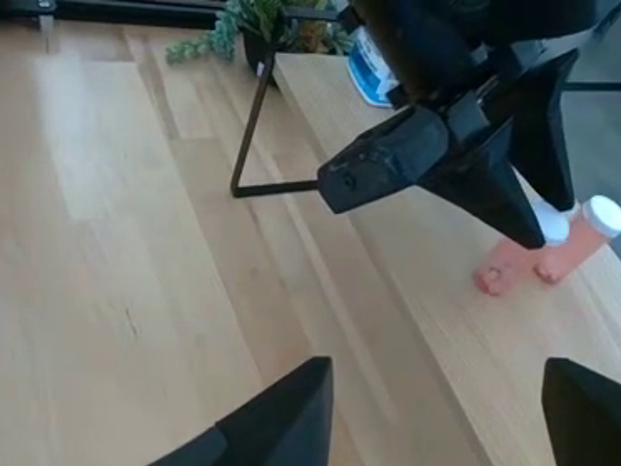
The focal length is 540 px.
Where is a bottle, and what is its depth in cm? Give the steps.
Location: (600, 219)
Opposite edges: (534, 271), (618, 205)
Apparent span = √((618 − 534)² + (271 − 205)²) = 107 px
True span ≈ 6.5 cm
Depth = focal length × true span / apparent span = 540 × 6.5 / 107 = 32.8 cm
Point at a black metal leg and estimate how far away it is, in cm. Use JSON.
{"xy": [291, 186], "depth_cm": 52.0}
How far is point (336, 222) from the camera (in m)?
0.52
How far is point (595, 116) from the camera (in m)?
2.92
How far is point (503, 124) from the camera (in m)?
0.24
